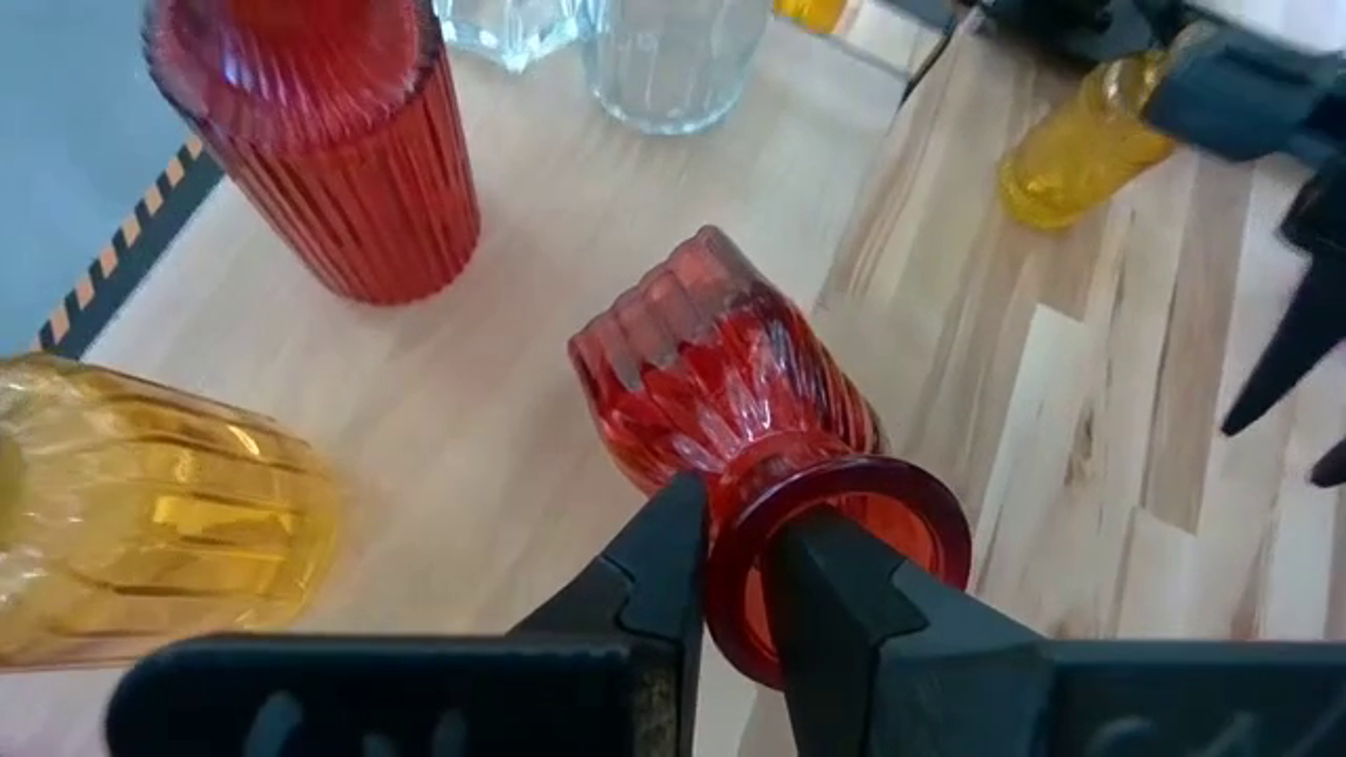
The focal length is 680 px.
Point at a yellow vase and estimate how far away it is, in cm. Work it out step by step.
Location: (1090, 146)
Edge pixels: (1066, 104), (1121, 183)
Span in the image = sqrt((1121 - 1066)^2 + (183 - 104)^2) = 96 px
Real span: about 5.7 cm
Distance = focal length * real span / span in the image = 680 * 5.7 / 96 = 40.4 cm
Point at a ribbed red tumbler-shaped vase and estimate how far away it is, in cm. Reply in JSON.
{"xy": [726, 400], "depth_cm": 11.8}
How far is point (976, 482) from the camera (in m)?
0.393
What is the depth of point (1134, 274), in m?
0.450
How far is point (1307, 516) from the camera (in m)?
0.420
